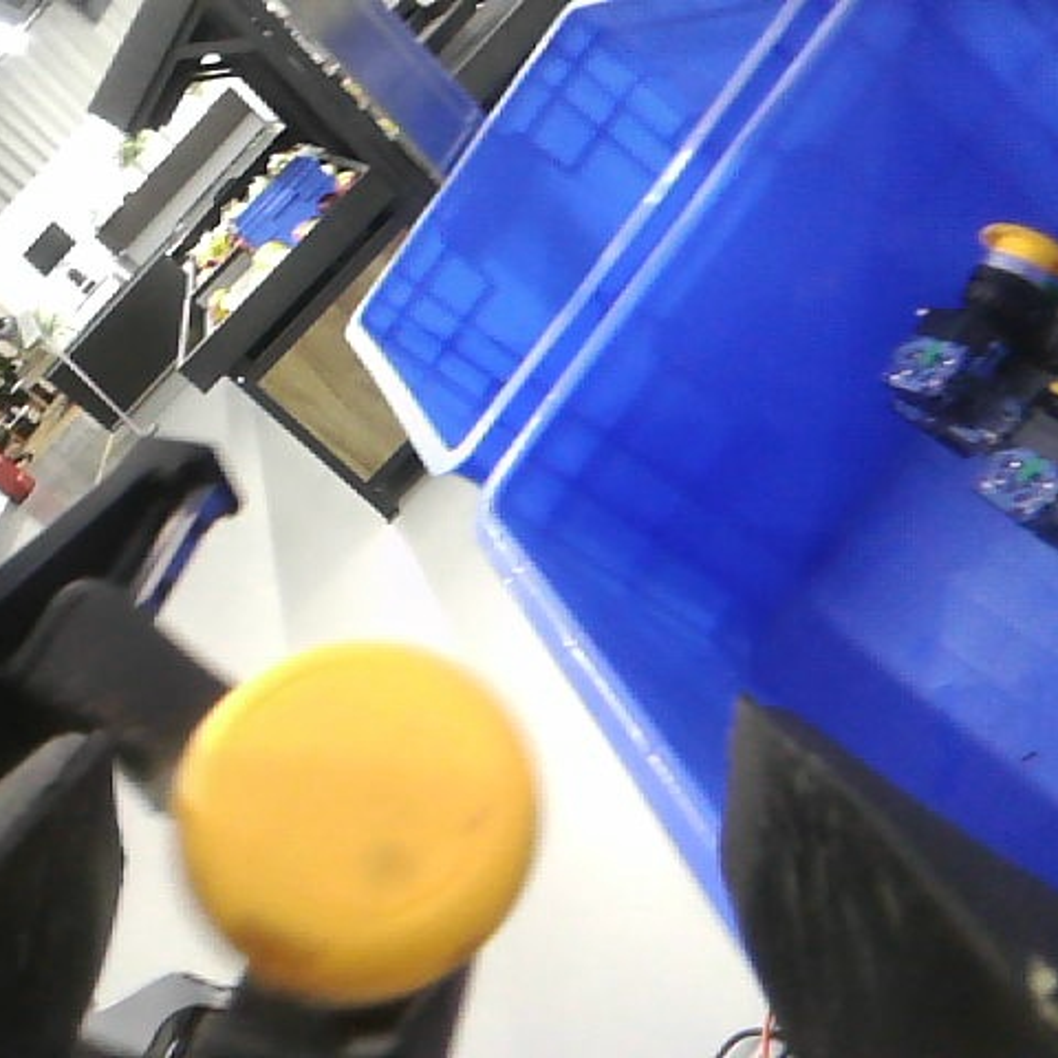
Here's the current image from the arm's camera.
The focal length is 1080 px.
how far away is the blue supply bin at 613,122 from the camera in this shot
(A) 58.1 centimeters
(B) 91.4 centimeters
(B)
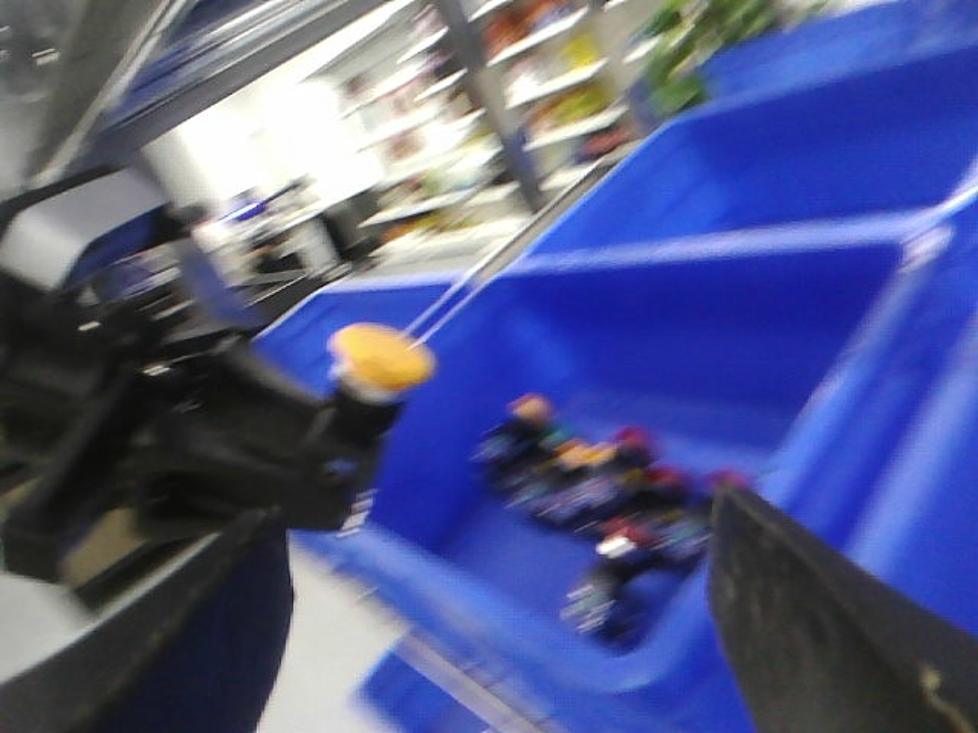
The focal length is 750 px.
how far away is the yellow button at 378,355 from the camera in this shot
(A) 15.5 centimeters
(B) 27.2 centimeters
(B)
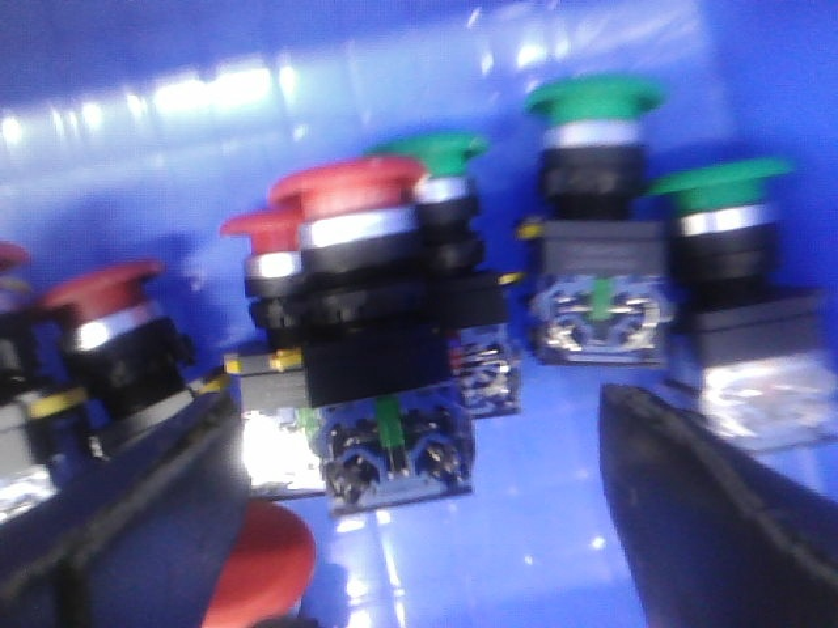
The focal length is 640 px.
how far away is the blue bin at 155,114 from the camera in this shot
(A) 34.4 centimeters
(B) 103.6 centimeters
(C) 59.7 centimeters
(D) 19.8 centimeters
(D)
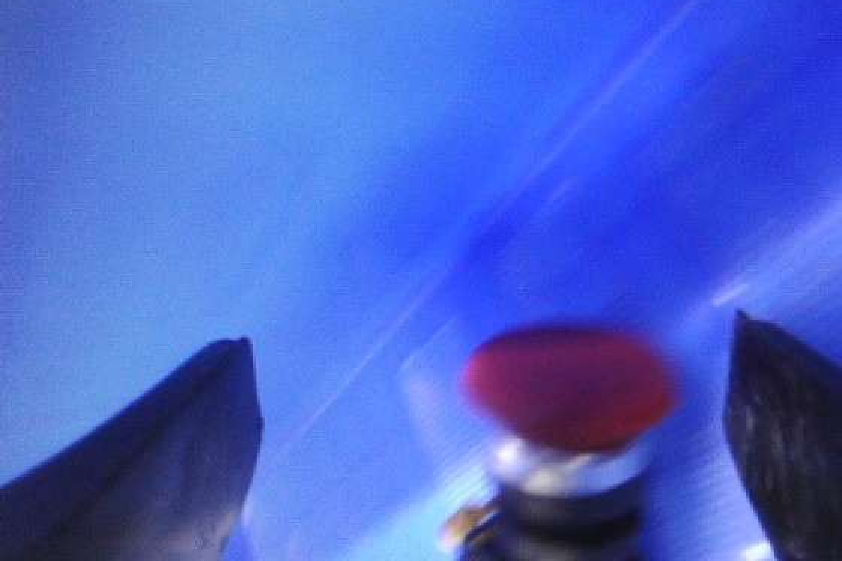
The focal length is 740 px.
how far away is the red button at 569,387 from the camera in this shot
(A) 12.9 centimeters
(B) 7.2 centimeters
(A)
